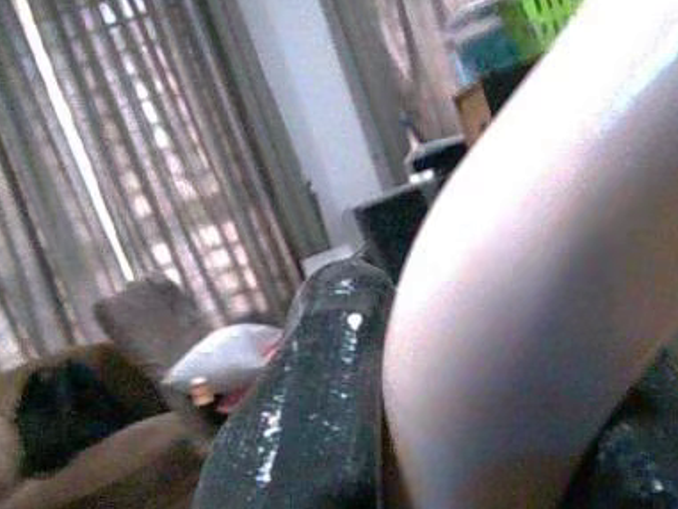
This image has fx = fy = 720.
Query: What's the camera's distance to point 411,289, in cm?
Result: 6.3
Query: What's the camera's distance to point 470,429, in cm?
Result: 6.3
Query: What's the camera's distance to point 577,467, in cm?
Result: 6.4
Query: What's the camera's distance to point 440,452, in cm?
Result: 6.4
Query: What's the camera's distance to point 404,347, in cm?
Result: 6.3
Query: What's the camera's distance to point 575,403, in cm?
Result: 6.1
